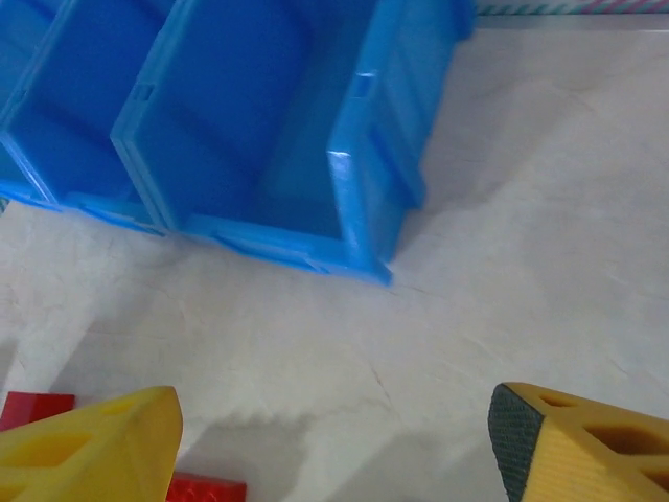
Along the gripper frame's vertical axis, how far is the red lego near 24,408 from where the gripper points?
Move the gripper 18 cm down.
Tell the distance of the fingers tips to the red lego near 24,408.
Looks like 34 cm.
